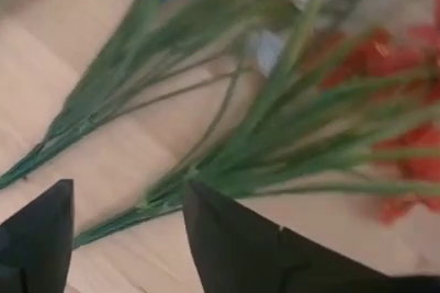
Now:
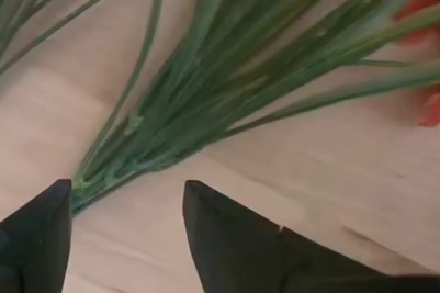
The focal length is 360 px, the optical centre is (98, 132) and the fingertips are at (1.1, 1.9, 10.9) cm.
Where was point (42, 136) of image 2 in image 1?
[122, 167]
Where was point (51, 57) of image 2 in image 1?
[147, 118]
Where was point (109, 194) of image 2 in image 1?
[161, 217]
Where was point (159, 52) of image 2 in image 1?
[218, 132]
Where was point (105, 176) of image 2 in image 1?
[163, 203]
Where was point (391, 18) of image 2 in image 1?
[369, 148]
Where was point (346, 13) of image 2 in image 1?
[341, 138]
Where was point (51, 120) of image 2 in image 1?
[133, 158]
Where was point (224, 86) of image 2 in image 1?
[256, 164]
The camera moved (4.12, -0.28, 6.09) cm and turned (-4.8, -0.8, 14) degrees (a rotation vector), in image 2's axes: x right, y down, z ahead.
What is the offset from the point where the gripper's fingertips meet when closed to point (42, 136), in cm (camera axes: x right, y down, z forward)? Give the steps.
In image 1: (122, 167)
Lens distortion: small
With the camera's turn undone = (122, 167) rotated by (4.8, 0.8, -14) degrees = (131, 130)
Disparity in x = 131 - 42 = 89 px
Pixels from centre = 131 - 98 = 33 px
Depth = (focal length × move right - pixels from centre × move ahead) / disparity = (360 × 4.12 - 33 × 6.09) / 89 = (1483.2 - 200.97) / 89 = 1282.23 / 89 = 14.4 cm
Right of the camera = (x - centre x) × depth / focal length = (42 - 98) × 14.4 / 360 = -2.2 cm
Down from the camera = (y - centre y) × depth / focal length = (136 - 132) × 14.4 / 360 = 0.2 cm
From the fingertips = (right, down, depth) - fingertips = (-2.2, 0.2, 14.4) - (1.1, 1.9, 10.9) = (-3.3, -1.7, 3.5) cm
Between the fingers? no
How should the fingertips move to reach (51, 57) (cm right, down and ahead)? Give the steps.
In image 1: (147, 118)
Lens distortion: small
With the camera's turn undone = (147, 118) rotated by (4.8, 0.8, -14) degrees = (144, 76)
Disparity in x = 144 - 51 = 93 px
Pixels from centre = 144 - 98 = 46 px
Depth = (focal length × move right - pixels from centre × move ahead) / disparity = (360 × 4.12 - 46 × 6.09) / 93 = (1483.2 - 280.14) / 93 = 1203.06 / 93 = 12.9 cm
Right of the camera = (x - centre x) × depth / focal length = (51 - 98) × 12.9 / 360 = -1.7 cm
Down from the camera = (y - centre y) × depth / focal length = (57 - 132) × 12.9 / 360 = -2.7 cm
From the fingertips = (right, down, depth) - fingertips = (-1.7, -2.7, 12.9) - (1.1, 1.9, 10.9) = (-2.8, -4.6, 2.0) cm
Between the fingers? no
